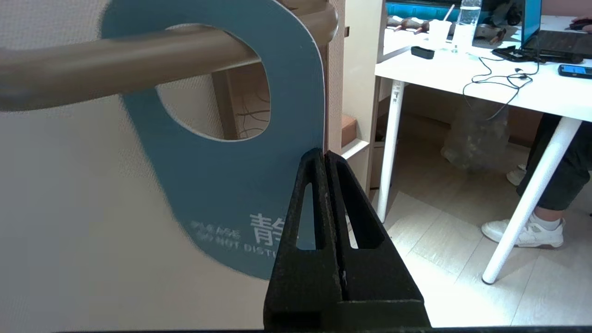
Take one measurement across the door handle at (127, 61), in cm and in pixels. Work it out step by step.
Real size ~ 1.7 cm
Edge pixels: (124, 38), (131, 91)
Size in pixels = sqrt((131 - 124)**2 + (91 - 38)**2) = 53 px
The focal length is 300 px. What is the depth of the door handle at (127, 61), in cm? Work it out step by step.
Depth = focal length * real size / size in pixels = 300 * 1.7 / 53 = 9.6 cm
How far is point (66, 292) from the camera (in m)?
0.20
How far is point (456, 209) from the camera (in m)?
1.45
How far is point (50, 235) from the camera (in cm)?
17.5
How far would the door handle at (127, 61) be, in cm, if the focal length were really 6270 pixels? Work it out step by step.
Depth = focal length * real size / size in pixels = 6270 * 1.7 / 53 = 201.1 cm
